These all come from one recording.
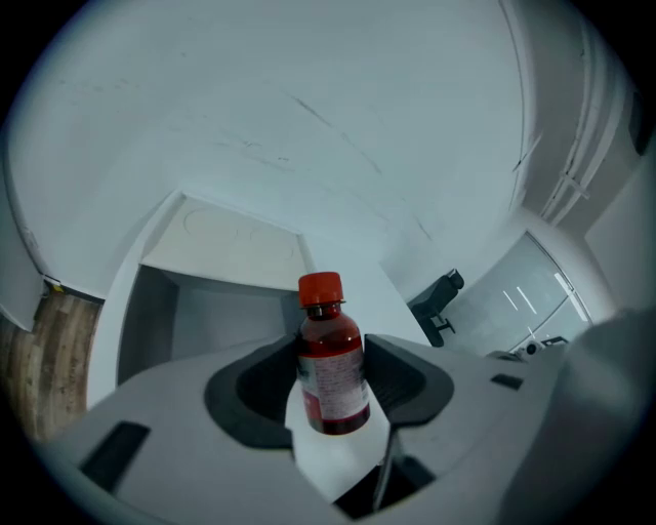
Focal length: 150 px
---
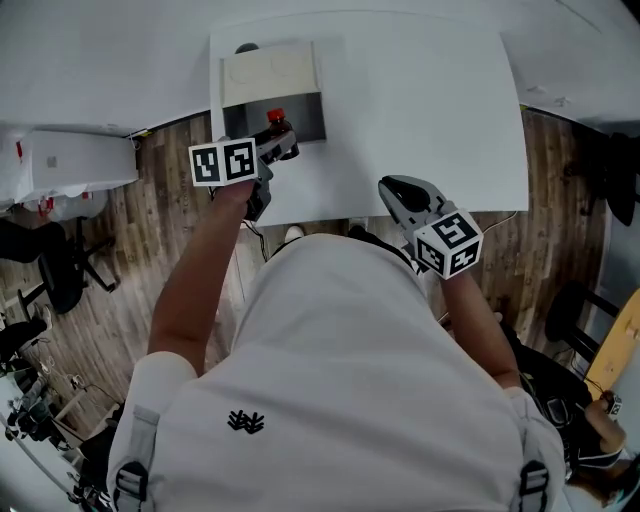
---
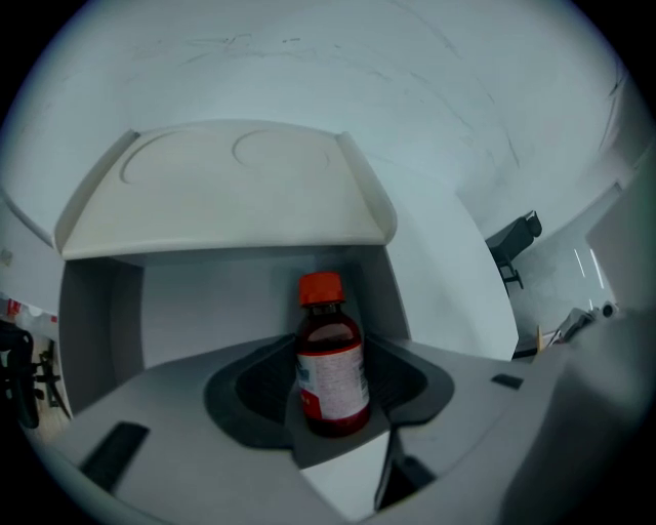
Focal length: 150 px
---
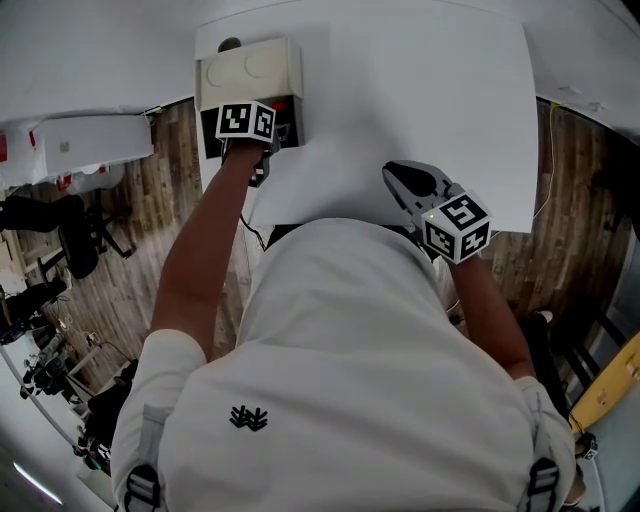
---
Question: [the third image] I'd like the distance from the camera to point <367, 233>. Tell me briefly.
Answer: Close to 0.087 m.

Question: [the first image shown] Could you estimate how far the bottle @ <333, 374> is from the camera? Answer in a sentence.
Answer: I'd estimate 0.075 m.

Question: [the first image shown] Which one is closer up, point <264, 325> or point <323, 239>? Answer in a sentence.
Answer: Point <264, 325> is the nearer one.

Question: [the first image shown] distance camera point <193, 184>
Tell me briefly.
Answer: Close to 0.239 m.

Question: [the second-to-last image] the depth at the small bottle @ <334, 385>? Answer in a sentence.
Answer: It's roughly 0.075 m from the lens.

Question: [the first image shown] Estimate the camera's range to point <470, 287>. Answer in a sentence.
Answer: It's about 1.642 m away.

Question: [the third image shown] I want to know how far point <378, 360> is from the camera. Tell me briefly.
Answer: Somewhere near 0.075 m.

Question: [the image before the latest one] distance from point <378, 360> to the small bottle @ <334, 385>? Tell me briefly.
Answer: Roughly 0.029 m in a straight line.

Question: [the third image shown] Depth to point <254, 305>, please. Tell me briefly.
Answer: Roughly 0.108 m from the viewpoint.

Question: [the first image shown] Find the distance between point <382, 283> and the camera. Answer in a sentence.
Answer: The depth is 0.632 m.

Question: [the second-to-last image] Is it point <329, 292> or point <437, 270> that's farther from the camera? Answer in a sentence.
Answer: That would be point <437, 270>.

